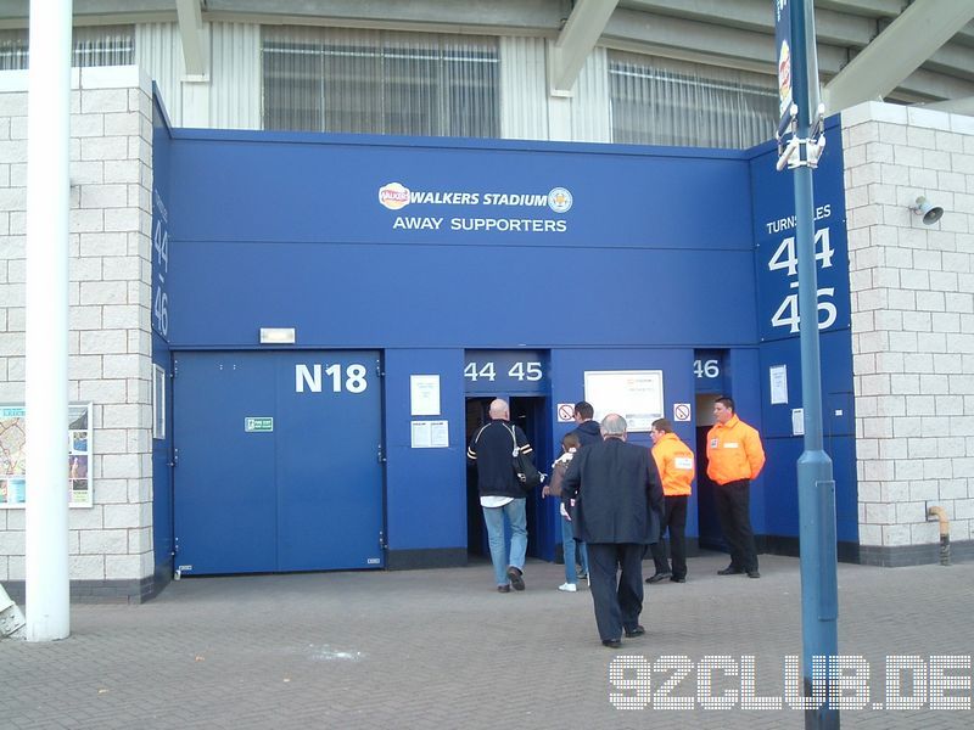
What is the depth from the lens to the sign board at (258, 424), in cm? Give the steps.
Edges: (243, 424), (273, 424)
Physical size parallel to the image plane: about 33.9 cm
Apparent size = 273 - 243 = 30 px
Focal length: about 1070 px
Distance = focal length * physical size / apparent size = 1070 * 33.9 / 30 = 1209.1 cm
